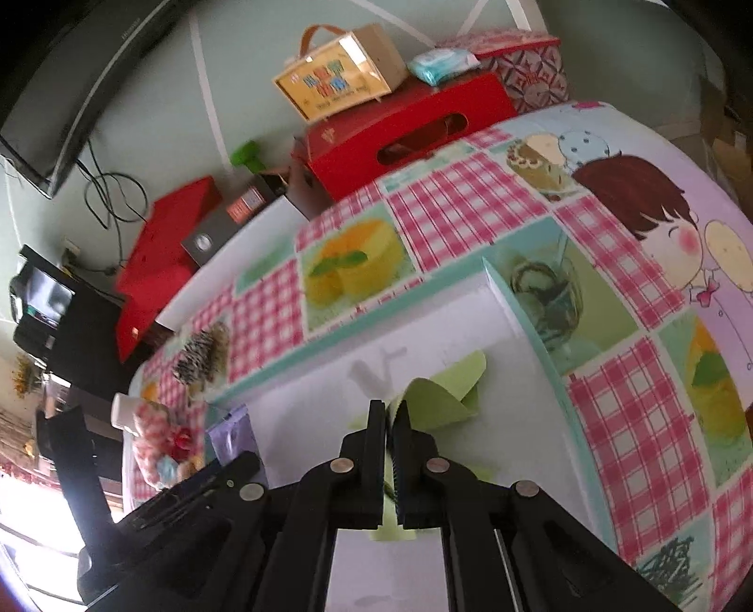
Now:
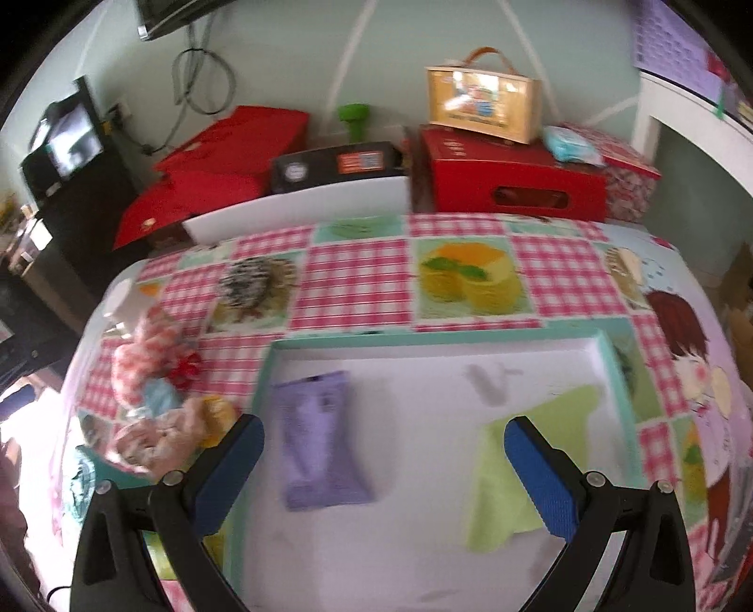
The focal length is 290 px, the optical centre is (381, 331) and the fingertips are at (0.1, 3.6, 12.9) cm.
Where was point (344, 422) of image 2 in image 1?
[258, 452]
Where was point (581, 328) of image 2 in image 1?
[465, 265]
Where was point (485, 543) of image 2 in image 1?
[397, 542]
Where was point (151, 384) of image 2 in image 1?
[161, 463]
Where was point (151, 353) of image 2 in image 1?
[152, 441]
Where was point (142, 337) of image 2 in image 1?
[142, 432]
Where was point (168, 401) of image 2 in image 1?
[172, 471]
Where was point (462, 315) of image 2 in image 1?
[344, 310]
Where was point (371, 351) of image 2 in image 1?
[271, 382]
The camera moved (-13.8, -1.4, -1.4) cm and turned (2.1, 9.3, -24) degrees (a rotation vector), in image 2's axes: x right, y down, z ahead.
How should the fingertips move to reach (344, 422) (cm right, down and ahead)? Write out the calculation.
Same point in image 1: (258, 452)
Lens distortion: too large to triangulate
Estimated depth ≈ 20.1 cm
Right of the camera ≈ -2.7 cm
Down from the camera ≈ 6.6 cm
Offset = (right, down, depth) − fingertips = (-2.7, 6.6, 20.1) − (0.1, 3.6, 12.9) = (-2.8, 3.0, 7.2) cm
Between the fingers? no
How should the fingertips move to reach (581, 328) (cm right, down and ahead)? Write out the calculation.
Same point in image 1: (465, 265)
Lens distortion: too large to triangulate
Estimated depth ≈ 20.2 cm
Right of the camera ≈ 16.9 cm
Down from the camera ≈ -0.3 cm
Offset = (right, down, depth) − fingertips = (16.9, -0.3, 20.2) − (0.1, 3.6, 12.9) = (16.8, -3.9, 7.3) cm
Between the fingers? no
